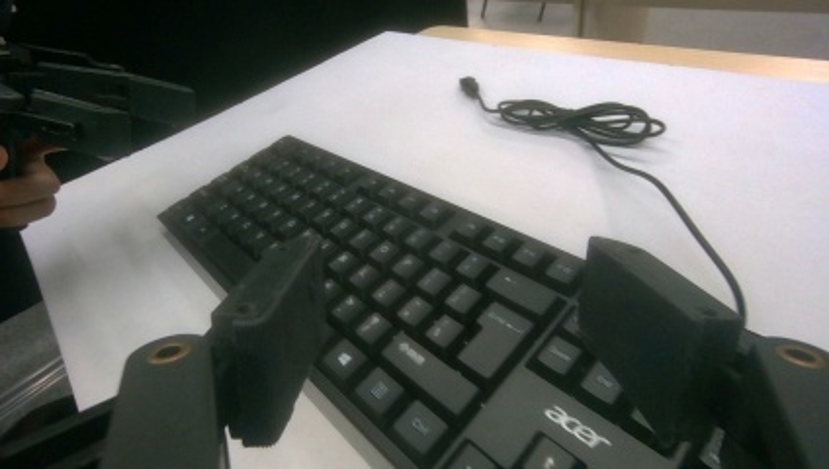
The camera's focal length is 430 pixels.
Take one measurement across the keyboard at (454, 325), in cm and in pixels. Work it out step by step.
Actual size ≈ 12.3 cm
Edge pixels: (353, 422), (541, 243)
Size in pixels = √((541 - 353)² + (422 - 243)²) = 260 px
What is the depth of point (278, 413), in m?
0.072
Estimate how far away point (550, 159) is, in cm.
31.0
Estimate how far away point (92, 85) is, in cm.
25.8
